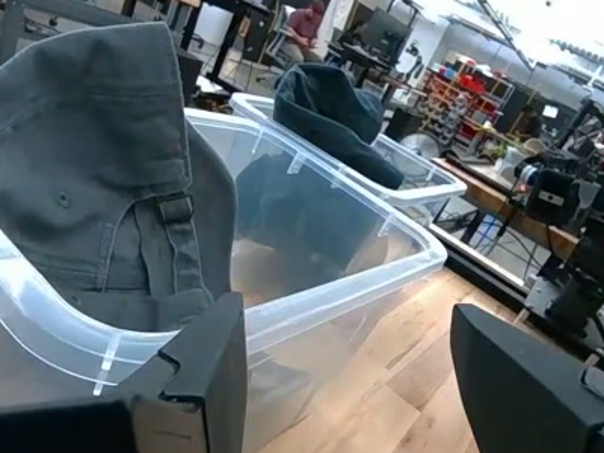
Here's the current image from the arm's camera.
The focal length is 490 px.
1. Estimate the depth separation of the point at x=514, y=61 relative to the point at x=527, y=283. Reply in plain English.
The point at x=514, y=61 is farther by 423.5 centimetres.
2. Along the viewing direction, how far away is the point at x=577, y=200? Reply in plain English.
It's 53.7 centimetres away.
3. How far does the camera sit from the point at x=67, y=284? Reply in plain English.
Depth: 26.6 centimetres.
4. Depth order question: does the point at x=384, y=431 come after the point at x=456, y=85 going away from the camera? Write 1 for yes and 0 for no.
0
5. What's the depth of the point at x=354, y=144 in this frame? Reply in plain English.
Looks like 42.9 centimetres.
